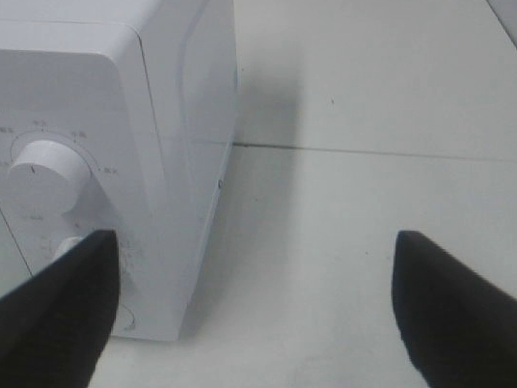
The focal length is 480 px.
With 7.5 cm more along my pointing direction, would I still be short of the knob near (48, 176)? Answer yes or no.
yes
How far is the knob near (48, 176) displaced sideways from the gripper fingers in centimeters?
left: 10.4 cm
